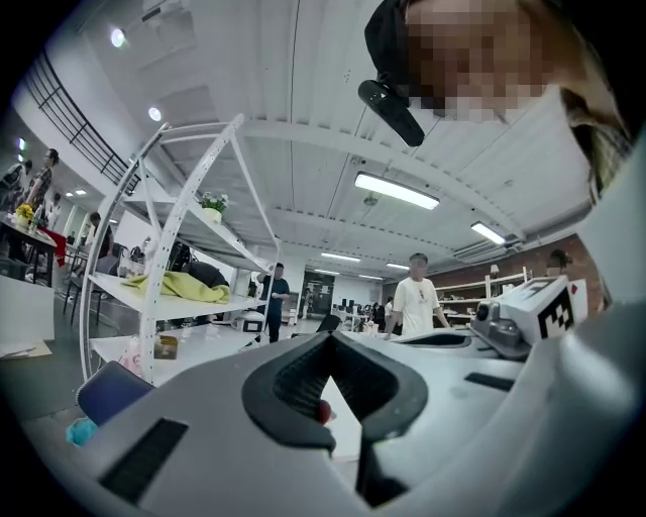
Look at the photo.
Which one's further back, the spot at pixel <300, 120> or the yellow-green cloth at <192, 287>? The more distant is the spot at pixel <300, 120>.
How far from the camera would you say the spot at pixel <316, 219> is? The camera is 332cm from the spot at pixel <316, 219>.
Is the spot at pixel <346, 272> or the spot at pixel <232, 291> the nearer one? The closer one is the spot at pixel <232, 291>.
